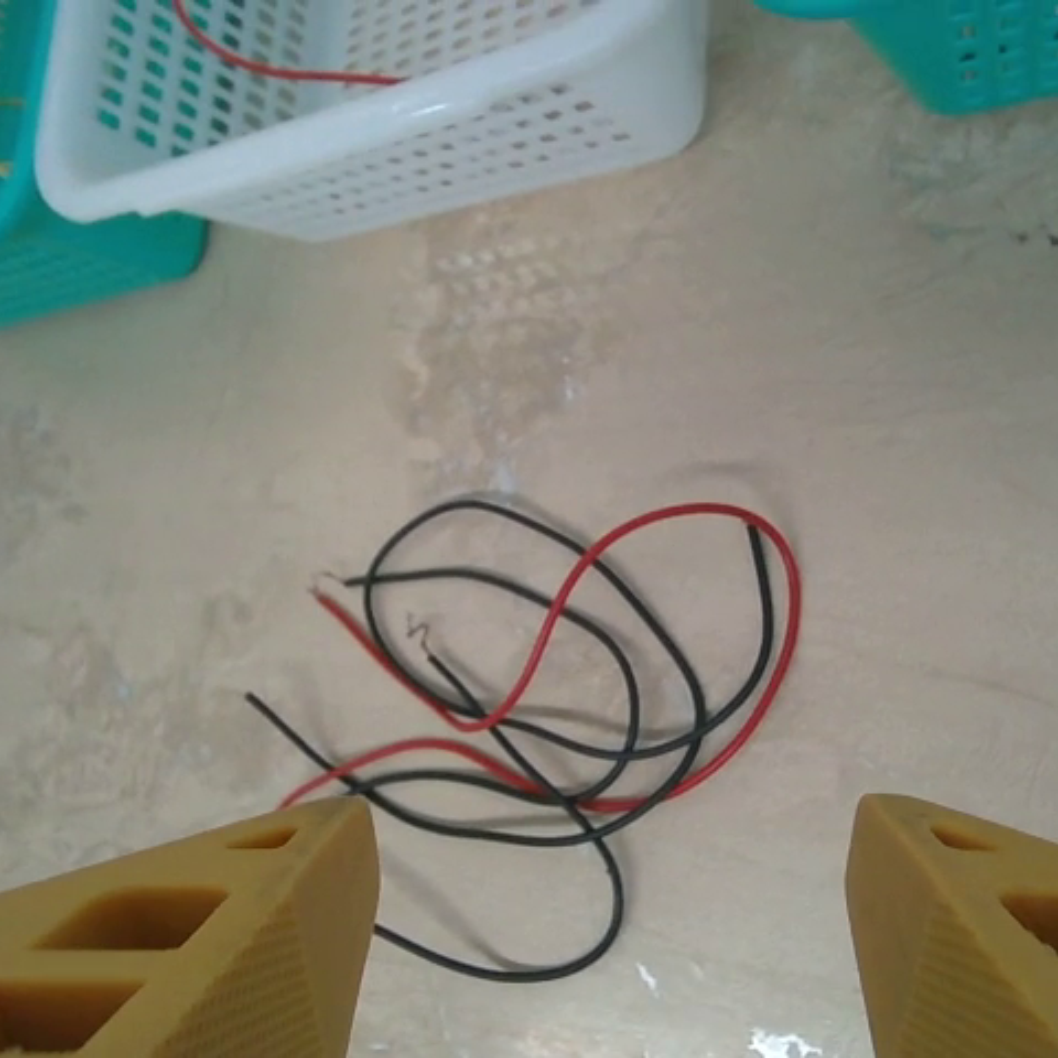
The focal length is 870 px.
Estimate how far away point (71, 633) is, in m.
0.428
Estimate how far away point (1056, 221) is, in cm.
25.9
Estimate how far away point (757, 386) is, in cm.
29.2
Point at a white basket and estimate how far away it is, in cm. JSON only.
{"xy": [527, 93], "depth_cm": 23.2}
